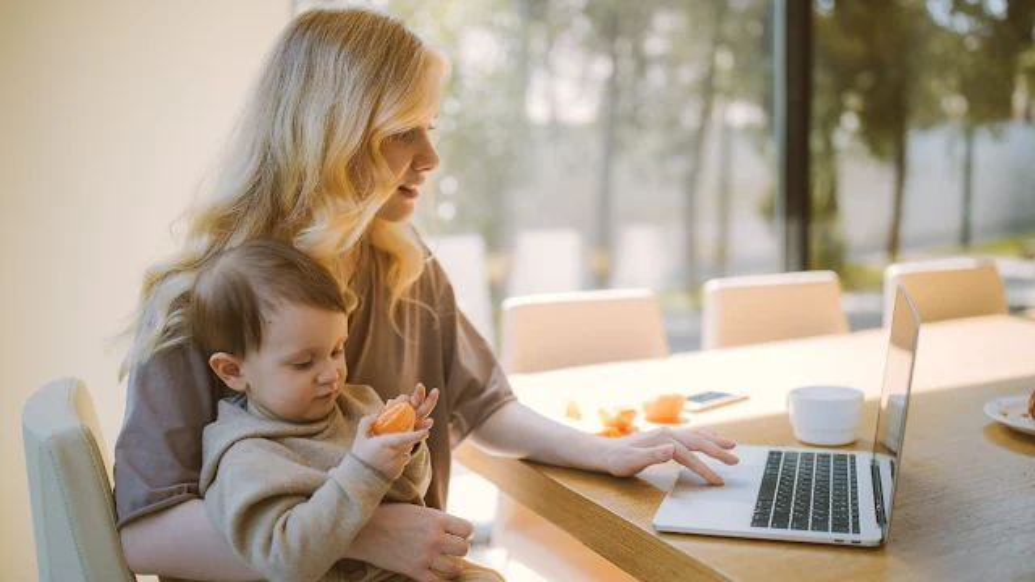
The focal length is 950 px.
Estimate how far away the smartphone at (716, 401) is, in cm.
193.9
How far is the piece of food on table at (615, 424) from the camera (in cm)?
170.3
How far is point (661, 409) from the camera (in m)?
1.786
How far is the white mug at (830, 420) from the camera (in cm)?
158.6
